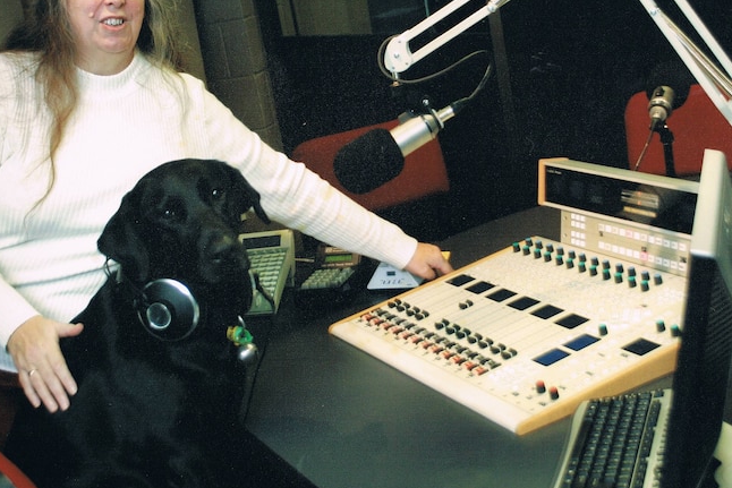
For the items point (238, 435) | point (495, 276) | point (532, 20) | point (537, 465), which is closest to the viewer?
point (537, 465)

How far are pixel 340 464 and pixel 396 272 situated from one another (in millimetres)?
627

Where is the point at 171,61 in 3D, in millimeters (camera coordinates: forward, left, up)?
(1403, 337, 316)

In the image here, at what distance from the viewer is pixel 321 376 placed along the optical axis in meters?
1.49

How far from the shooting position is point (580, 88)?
7.79 ft

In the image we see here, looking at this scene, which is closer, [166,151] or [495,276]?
[166,151]

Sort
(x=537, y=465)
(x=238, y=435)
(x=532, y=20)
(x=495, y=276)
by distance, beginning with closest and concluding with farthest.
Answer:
1. (x=537, y=465)
2. (x=238, y=435)
3. (x=495, y=276)
4. (x=532, y=20)

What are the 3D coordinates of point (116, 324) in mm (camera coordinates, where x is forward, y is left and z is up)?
(1293, 394, -127)

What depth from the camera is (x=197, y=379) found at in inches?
53.2

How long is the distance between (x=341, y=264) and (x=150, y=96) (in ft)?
2.03

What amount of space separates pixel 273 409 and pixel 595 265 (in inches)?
27.1

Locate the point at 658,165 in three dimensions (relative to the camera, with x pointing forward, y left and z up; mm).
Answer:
(2278, -822, 220)

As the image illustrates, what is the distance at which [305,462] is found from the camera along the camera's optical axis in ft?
4.10

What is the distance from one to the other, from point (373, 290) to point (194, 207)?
0.58m

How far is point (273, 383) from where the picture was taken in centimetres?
150

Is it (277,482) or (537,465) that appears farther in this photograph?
(277,482)

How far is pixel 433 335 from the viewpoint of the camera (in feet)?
4.88

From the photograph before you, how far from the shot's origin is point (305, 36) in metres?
1.61

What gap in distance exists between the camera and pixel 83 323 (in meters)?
1.29

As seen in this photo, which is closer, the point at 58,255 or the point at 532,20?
the point at 58,255

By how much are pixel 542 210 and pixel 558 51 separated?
53 cm

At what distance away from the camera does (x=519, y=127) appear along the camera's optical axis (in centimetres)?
225

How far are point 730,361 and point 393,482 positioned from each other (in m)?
0.51
